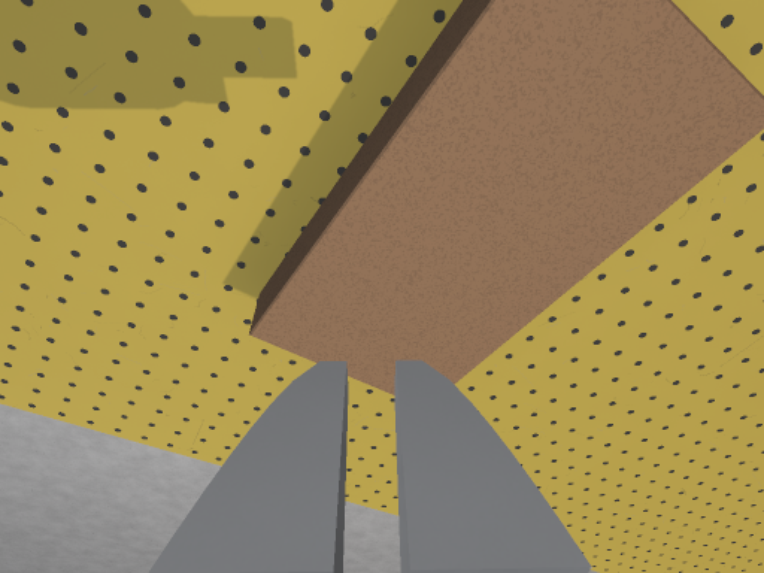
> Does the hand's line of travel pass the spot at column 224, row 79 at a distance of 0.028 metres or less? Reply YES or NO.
NO
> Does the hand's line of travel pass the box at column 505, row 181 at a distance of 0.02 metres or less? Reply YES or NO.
NO
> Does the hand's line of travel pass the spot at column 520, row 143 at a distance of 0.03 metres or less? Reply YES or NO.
NO
